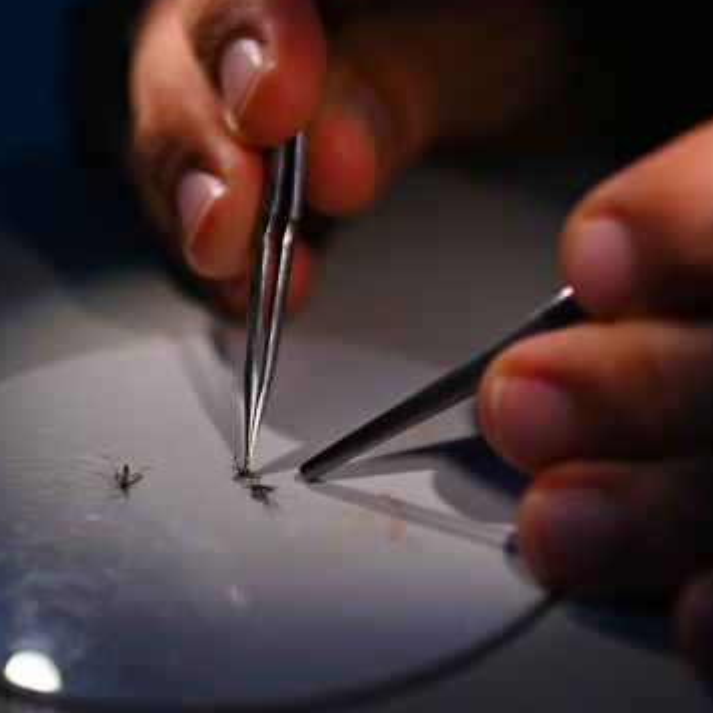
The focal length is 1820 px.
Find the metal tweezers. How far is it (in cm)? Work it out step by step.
Location: (269, 283)
Edge pixels: (245, 471), (301, 131)
Apparent span = √((301 - 245)² + (471 - 131)²) = 345 px
True span ≈ 4.8 cm
Depth = focal length × true span / apparent span = 1820 × 4.8 / 345 = 25.3 cm
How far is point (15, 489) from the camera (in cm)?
22.5
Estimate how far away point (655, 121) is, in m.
0.33
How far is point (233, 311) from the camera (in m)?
0.27
